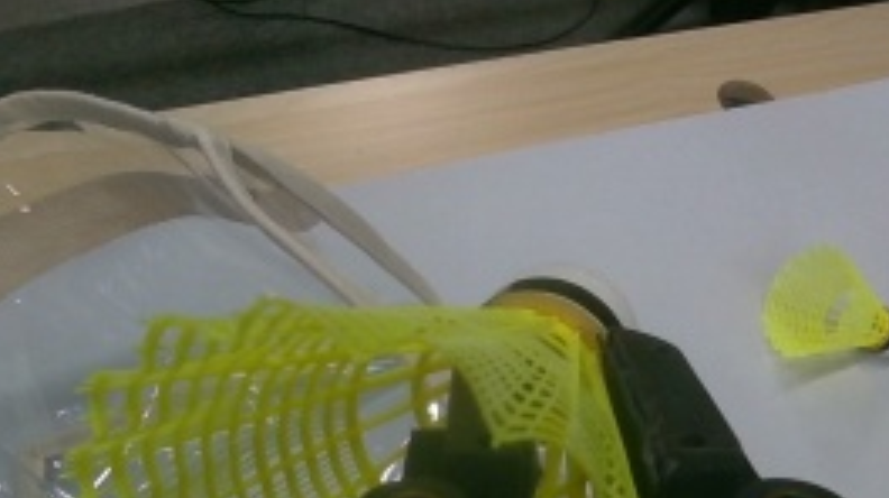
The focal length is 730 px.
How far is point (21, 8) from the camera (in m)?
1.339
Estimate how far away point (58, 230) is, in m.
0.270
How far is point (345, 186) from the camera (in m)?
0.428
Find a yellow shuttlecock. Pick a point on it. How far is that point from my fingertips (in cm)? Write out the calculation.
Where the fingertips would meet: at (555, 394), depth ≈ 11.4 cm
Yellow shuttlecock: at (826, 314), depth ≈ 40.9 cm
Ahead = object depth - fingertip depth = 40.9 - 11.4 = 29.5 cm
Right of the fingertips ≈ 17.8 cm
Down from the fingertips ≈ -2.5 cm
Straight-line distance = sqrt(ahead^2 + right^2 + down^2) = sqrt(29.5^2 + 17.8^2 + (-2.5)^2) = 34.5 cm
